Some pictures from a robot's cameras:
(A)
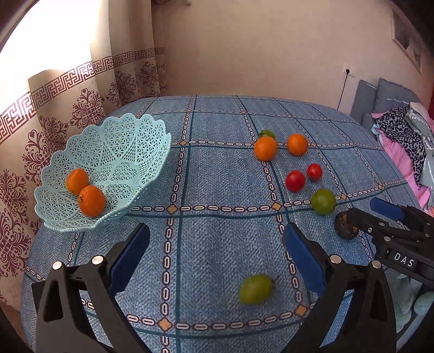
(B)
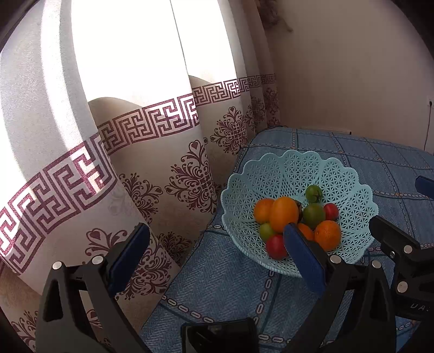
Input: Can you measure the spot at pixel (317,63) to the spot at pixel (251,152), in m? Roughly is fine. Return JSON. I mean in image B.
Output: {"answer_m": 1.01}
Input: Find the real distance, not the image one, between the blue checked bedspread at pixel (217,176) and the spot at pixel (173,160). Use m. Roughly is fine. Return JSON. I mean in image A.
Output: {"answer_m": 0.07}
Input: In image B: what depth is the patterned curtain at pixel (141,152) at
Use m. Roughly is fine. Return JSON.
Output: {"answer_m": 0.24}
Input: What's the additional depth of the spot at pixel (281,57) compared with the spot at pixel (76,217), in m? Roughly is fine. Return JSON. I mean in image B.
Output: {"answer_m": 0.76}
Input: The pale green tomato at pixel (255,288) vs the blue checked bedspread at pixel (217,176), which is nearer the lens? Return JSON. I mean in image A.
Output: {"answer": "pale green tomato"}
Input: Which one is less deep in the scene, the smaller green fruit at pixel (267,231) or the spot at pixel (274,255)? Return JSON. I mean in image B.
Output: {"answer": "spot at pixel (274,255)"}
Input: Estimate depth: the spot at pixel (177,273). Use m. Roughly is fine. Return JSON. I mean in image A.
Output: {"answer_m": 0.14}
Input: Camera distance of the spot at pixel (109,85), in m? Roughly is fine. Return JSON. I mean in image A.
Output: {"answer_m": 0.41}
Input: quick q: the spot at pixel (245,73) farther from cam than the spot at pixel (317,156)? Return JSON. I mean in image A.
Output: {"answer": true}
